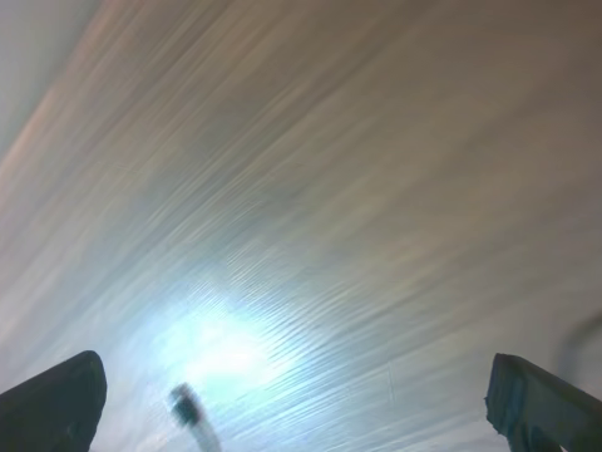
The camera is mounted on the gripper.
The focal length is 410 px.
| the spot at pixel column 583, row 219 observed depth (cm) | 21.1 |
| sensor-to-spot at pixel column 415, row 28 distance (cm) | 25.4 |
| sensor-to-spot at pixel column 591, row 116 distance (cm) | 20.9 |
